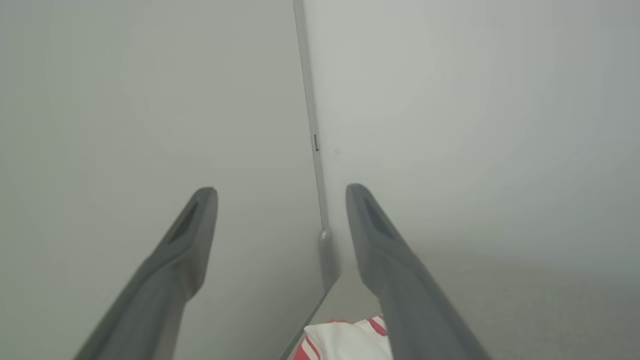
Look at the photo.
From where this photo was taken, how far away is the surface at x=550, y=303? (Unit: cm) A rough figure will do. I'd estimate 37cm.
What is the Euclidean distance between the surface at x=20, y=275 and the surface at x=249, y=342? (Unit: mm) Somewhere around 387mm.
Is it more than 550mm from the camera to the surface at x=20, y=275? No.
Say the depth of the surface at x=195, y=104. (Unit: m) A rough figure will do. It's roughly 0.40m from the lens.
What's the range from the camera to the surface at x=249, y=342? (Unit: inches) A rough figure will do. 22in, roughly.
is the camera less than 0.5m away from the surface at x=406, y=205 No.
